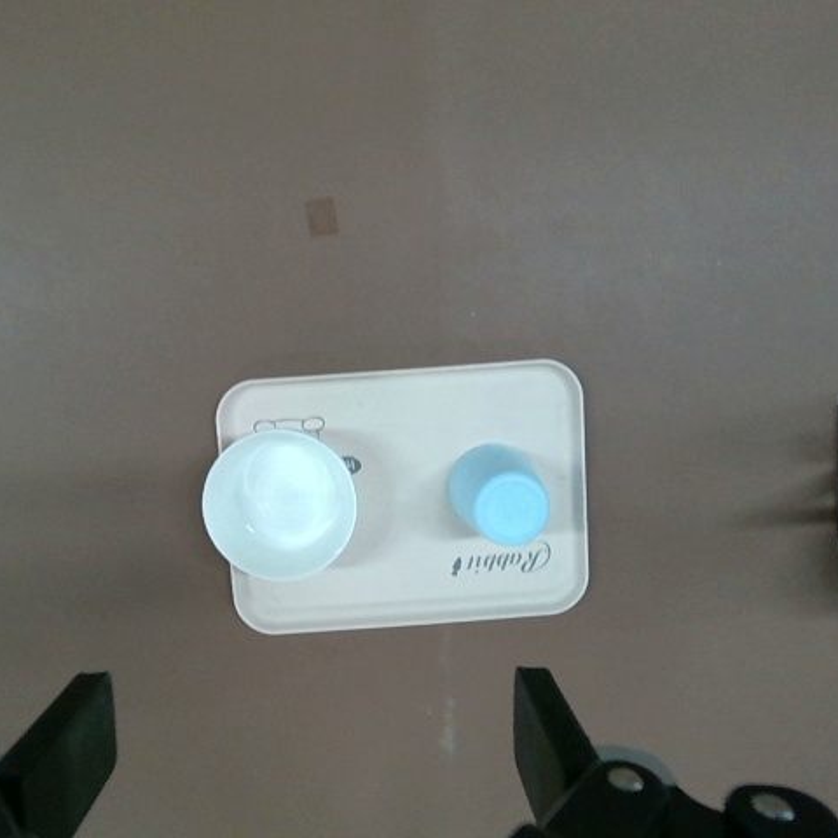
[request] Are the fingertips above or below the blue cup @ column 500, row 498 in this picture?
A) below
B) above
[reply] A
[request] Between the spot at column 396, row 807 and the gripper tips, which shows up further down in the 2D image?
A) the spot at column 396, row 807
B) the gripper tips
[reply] A
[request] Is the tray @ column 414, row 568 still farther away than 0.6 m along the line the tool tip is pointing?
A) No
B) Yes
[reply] A
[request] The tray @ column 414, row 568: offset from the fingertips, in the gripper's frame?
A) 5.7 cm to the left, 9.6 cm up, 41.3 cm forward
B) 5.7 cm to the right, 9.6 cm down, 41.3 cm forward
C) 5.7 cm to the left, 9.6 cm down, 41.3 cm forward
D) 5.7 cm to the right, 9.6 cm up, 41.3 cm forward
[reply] B
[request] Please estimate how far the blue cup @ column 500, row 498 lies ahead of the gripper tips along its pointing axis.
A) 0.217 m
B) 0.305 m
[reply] B
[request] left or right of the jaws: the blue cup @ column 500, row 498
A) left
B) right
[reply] B
